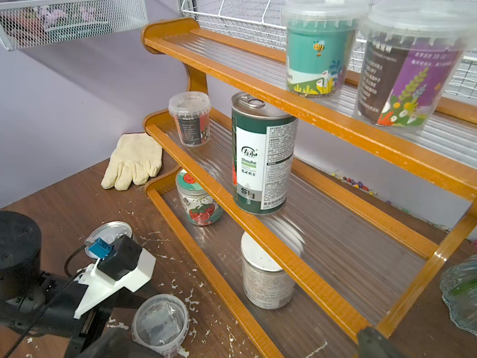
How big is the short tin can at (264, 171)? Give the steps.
Actual size ≈ 12.2 cm
Opposite edges: (264, 102), (264, 213)
Size in the image = 213 - 102 = 111 px
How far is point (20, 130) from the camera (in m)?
0.585
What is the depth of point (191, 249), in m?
0.447
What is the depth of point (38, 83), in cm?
56.9
